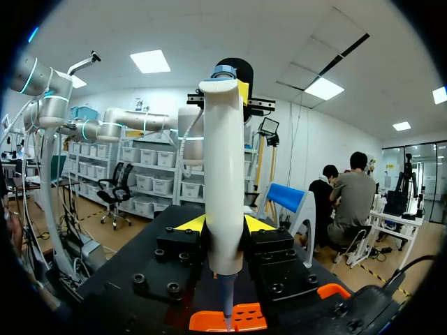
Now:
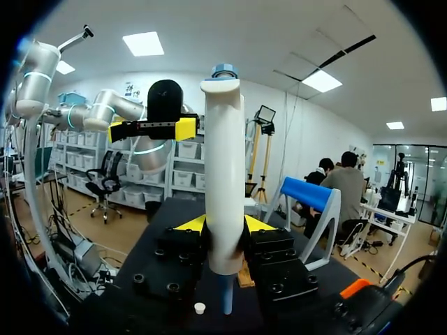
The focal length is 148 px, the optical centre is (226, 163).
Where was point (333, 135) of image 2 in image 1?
[340, 142]
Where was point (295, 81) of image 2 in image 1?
[298, 91]
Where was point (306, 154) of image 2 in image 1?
[313, 164]
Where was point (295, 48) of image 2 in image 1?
[293, 58]
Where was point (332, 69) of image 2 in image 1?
[333, 75]
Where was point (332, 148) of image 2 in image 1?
[339, 155]
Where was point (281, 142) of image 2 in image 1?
[287, 153]
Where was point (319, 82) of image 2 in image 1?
[321, 90]
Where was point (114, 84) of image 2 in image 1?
[124, 99]
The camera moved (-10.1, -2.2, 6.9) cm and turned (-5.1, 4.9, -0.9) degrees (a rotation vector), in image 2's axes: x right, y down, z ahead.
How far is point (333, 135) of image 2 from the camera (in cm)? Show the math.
In image 1: (340, 142)
Lens distortion: too large to triangulate
Depth ~ 307.4 cm
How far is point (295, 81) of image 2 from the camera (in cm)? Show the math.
In image 1: (298, 91)
Lens distortion: too large to triangulate
Depth ~ 224.9 cm
